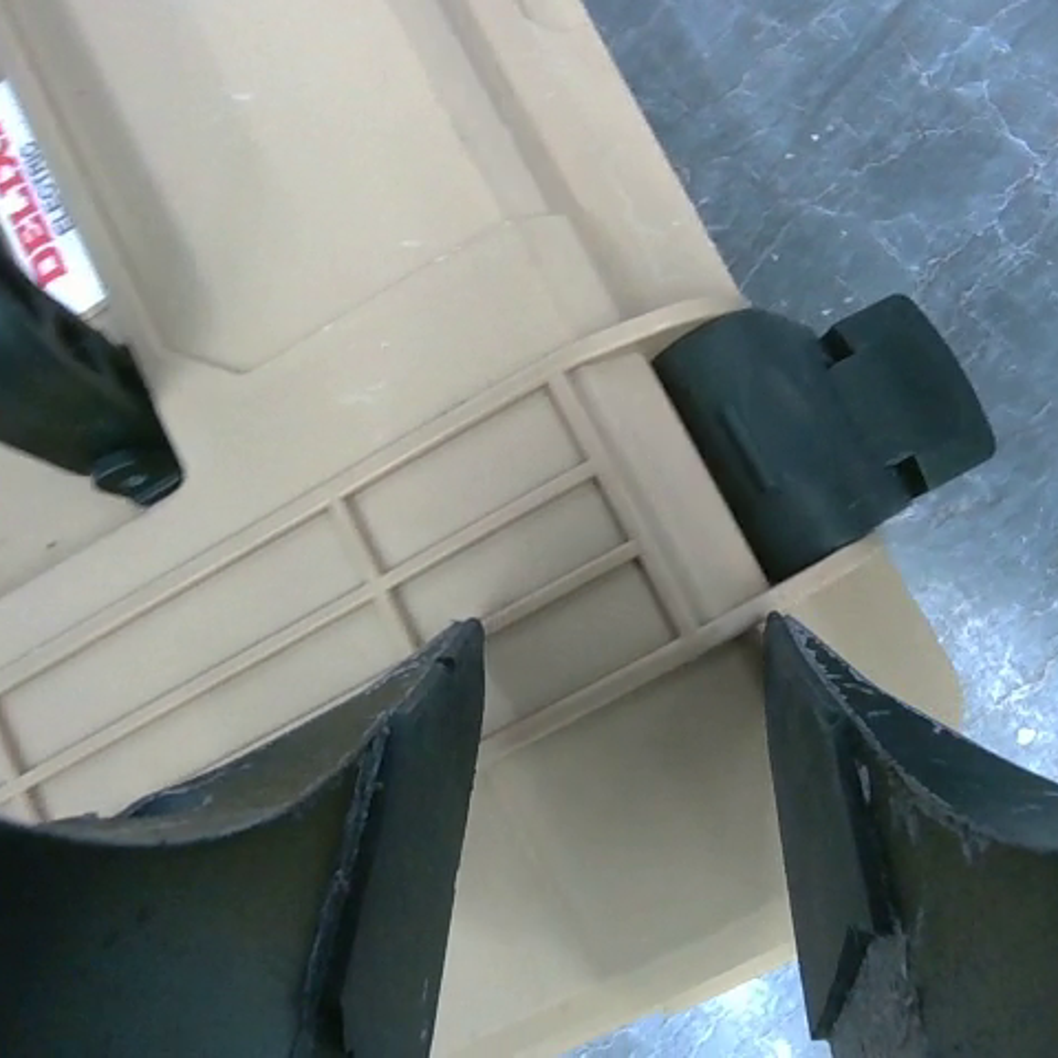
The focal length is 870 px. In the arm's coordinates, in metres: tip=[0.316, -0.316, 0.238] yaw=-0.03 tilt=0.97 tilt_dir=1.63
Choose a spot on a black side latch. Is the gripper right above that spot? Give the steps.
Black side latch: at (823, 435)
Going straight down, the gripper lands at: (624, 644)
Error right in the picture ~ 0.037 m
Error up in the picture ~ 0.040 m
Picture right, in the arm's axes = (cos(yaw), sin(yaw)) = (cos(-0.03), sin(-0.03)) = (1.000, -0.030)
Picture up, in the arm's axes = (-sin(yaw), cos(yaw)) = (0.030, 1.000)
Move = error right * picture right + error up * picture up = 0.037 * (1.000, -0.030) + 0.040 * (0.030, 1.000) = (0.038, 0.039) m
New position = tip + move = (0.316, -0.316) + (0.038, 0.039) = (0.354, -0.277) m
Distance to move = sqrt(0.038**2 + 0.039**2) = 0.054 m
Lined up (within 0.02 m)? 0.054 >= 0.02, so no
